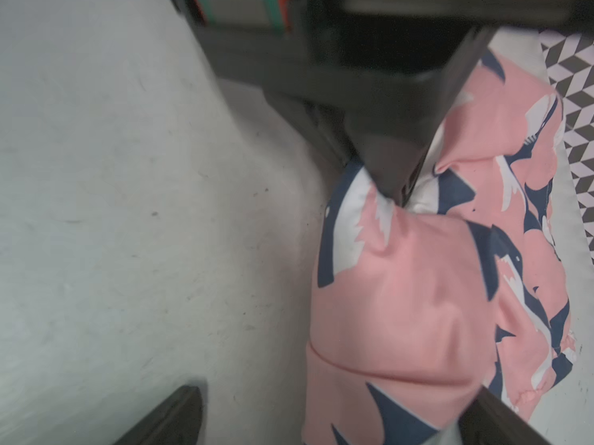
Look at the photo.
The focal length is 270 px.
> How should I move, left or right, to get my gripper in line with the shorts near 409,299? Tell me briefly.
The shorts near 409,299? right.
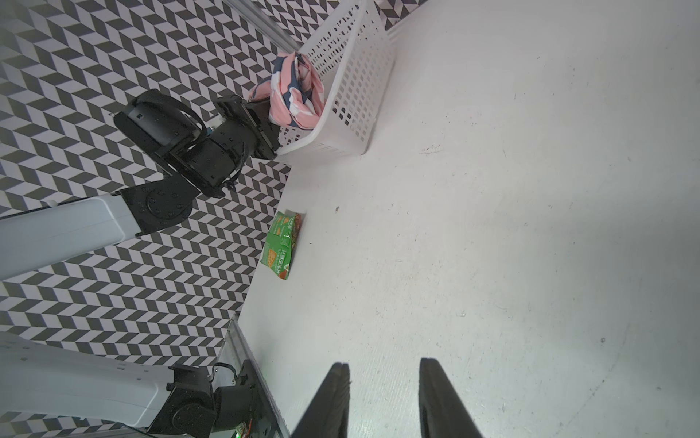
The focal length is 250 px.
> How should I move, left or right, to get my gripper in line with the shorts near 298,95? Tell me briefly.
The shorts near 298,95? left.
